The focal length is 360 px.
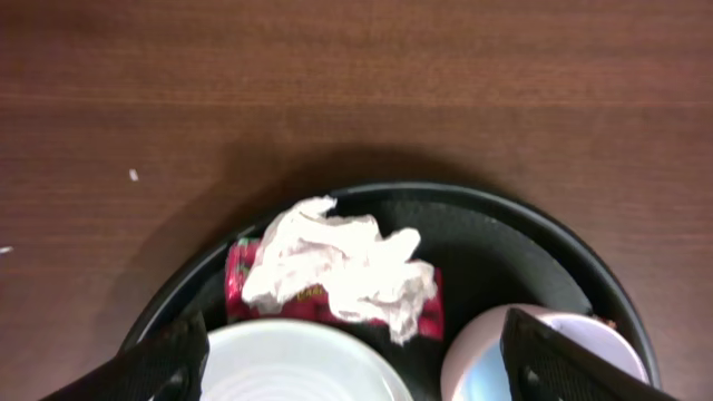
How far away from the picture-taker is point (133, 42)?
8.51 inches

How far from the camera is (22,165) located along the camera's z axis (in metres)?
0.21

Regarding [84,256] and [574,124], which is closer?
[84,256]

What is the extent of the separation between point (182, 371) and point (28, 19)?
0.805 feet

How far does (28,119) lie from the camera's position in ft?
0.70

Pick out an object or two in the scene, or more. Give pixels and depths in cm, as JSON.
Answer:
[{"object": "wrapper", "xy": [237, 284], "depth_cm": 20.9}, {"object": "tissue", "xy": [334, 262], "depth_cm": 20.6}]

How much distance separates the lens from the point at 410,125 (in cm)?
23.9

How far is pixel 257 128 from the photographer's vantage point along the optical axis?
0.23 meters

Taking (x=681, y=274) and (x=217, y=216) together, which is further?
(x=681, y=274)

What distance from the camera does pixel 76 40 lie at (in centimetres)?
21.3

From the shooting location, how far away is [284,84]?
0.748 ft

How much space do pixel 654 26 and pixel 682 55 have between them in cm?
3.1

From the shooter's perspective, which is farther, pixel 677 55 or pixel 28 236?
pixel 677 55

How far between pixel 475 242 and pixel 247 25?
0.20 meters

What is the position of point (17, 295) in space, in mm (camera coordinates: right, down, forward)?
(-207, 57, 218)

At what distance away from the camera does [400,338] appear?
8.81 inches

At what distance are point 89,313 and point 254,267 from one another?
0.11 meters

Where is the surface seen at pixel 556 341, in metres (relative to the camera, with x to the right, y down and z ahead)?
(0.040, 0.028, 0.073)
